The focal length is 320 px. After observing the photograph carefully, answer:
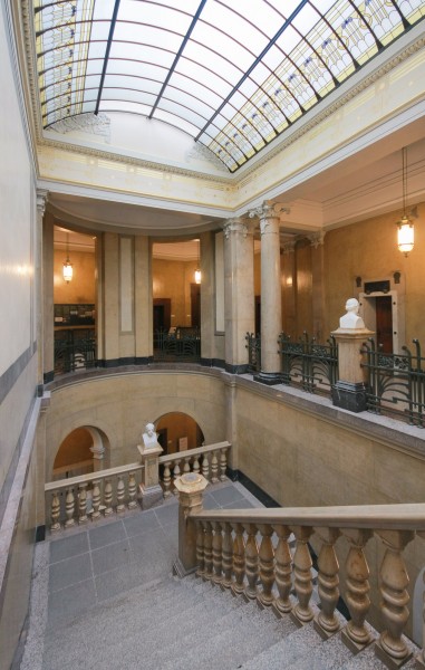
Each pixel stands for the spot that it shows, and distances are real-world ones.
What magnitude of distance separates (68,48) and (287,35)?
11.3 feet

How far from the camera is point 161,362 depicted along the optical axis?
9992 millimetres

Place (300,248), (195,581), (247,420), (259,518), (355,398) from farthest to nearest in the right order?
(300,248) → (247,420) → (355,398) → (195,581) → (259,518)

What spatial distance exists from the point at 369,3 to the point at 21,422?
6.67 meters

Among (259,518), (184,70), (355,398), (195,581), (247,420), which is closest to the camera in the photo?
(259,518)

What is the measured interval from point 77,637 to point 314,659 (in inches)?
111

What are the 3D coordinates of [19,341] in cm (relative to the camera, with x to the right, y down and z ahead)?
(-200, 6, 329)

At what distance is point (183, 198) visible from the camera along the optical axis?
745 cm

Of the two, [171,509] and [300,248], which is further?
[300,248]

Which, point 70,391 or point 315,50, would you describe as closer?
point 315,50

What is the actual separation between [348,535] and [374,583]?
334 cm

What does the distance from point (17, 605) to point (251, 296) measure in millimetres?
6945

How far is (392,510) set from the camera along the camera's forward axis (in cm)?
149

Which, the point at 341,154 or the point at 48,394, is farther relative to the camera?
the point at 48,394

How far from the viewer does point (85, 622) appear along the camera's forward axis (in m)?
3.52

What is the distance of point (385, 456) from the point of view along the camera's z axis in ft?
13.6

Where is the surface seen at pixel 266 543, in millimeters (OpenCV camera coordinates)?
(413, 1603, 2441)

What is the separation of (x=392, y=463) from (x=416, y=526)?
3.13m

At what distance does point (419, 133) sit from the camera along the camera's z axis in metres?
4.39

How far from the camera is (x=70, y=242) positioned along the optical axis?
42.5ft

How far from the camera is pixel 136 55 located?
219 inches

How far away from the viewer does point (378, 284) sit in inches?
334

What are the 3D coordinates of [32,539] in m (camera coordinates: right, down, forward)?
(-2.58, 2.94, 4.55)
